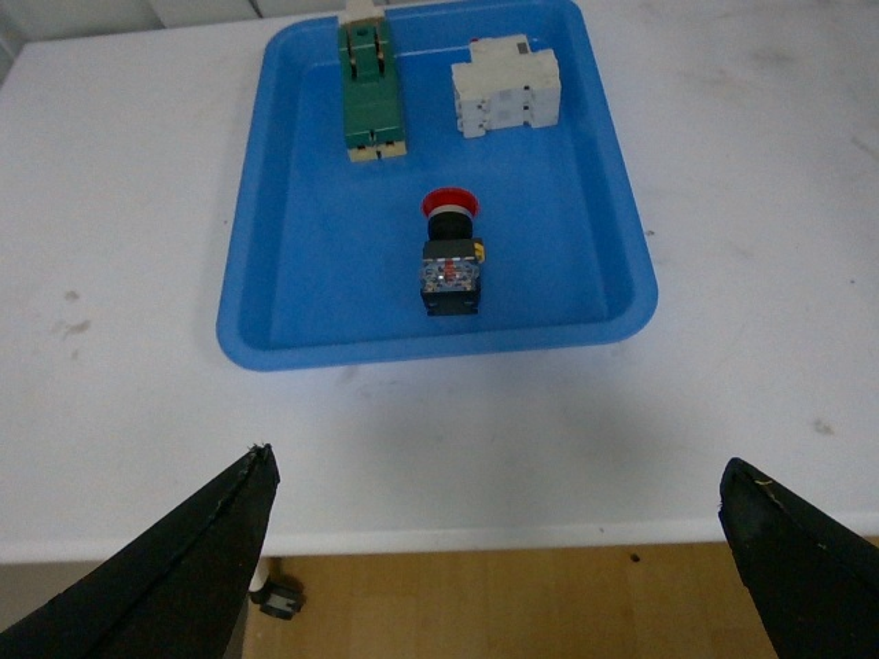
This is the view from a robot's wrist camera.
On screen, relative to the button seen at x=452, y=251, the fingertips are lower.
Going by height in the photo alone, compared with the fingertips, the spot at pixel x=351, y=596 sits lower.
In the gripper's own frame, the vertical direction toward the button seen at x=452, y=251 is down.
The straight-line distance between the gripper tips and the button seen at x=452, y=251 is 24.7 cm.
